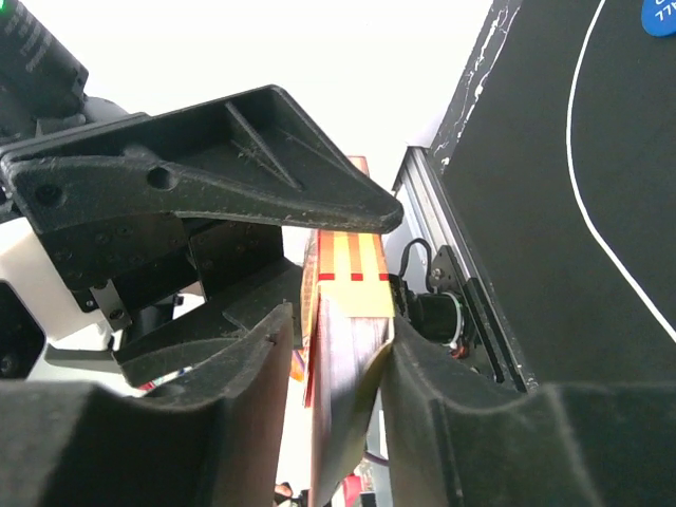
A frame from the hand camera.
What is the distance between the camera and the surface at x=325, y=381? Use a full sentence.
The image puts the surface at x=325, y=381 at a depth of 11.4 centimetres.
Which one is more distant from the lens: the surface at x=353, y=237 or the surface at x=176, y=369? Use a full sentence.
Comparing the surface at x=353, y=237 with the surface at x=176, y=369, the object at greater depth is the surface at x=176, y=369.
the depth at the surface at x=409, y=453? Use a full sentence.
The surface at x=409, y=453 has a depth from the camera of 8.4 centimetres.
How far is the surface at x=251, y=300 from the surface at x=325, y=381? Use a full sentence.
The surface at x=251, y=300 and the surface at x=325, y=381 sit about 10.1 centimetres from each other.
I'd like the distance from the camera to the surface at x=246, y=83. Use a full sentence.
Judging by eye, the surface at x=246, y=83 is 57.5 centimetres from the camera.
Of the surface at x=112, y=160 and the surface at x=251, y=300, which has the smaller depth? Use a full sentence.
Checking the surface at x=112, y=160 against the surface at x=251, y=300, the one with less depth is the surface at x=112, y=160.
